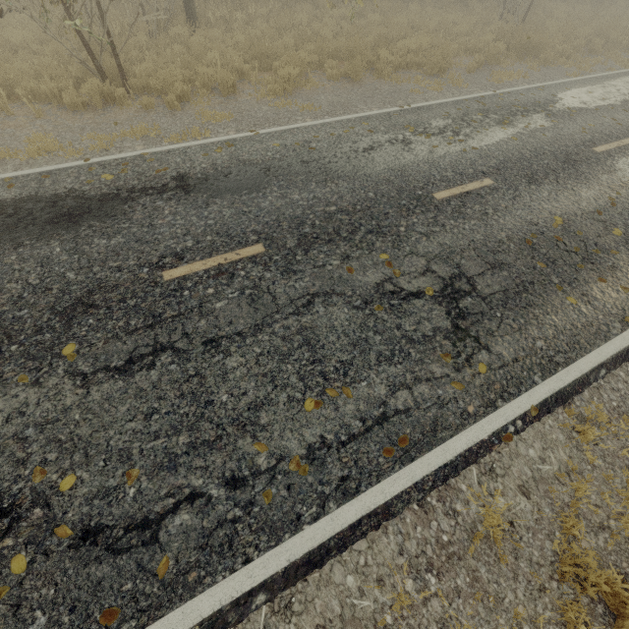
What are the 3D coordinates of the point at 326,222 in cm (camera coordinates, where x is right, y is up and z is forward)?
(21, 156, 534)

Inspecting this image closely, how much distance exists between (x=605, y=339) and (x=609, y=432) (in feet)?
4.49

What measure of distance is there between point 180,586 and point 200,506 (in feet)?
1.92

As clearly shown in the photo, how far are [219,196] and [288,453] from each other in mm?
4448

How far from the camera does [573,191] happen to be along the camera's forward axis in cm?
646

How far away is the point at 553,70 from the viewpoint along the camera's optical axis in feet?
37.8

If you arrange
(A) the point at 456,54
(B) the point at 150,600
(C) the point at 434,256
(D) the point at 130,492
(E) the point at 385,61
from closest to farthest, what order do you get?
1. (B) the point at 150,600
2. (D) the point at 130,492
3. (C) the point at 434,256
4. (E) the point at 385,61
5. (A) the point at 456,54

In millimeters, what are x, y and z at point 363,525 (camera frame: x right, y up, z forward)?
(477, -2066, 3082)

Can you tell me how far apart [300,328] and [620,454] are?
4.15 meters

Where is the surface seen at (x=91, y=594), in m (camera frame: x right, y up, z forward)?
(-1.85, -2.32, 2.61)

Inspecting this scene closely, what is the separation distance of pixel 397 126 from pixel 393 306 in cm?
557

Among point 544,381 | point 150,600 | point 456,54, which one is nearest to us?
point 150,600

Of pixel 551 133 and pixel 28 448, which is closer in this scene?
pixel 28 448

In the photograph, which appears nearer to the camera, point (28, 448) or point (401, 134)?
point (28, 448)

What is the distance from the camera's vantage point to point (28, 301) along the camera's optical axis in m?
4.05

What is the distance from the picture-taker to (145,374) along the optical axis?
143 inches

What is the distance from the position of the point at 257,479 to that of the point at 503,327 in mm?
3785

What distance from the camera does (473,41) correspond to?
11.8 metres

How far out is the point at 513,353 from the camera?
13.9 ft

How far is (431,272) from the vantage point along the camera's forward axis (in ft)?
16.0

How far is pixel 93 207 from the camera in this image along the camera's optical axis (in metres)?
5.20

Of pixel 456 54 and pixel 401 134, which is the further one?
pixel 456 54

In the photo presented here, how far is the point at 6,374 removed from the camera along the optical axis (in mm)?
3500
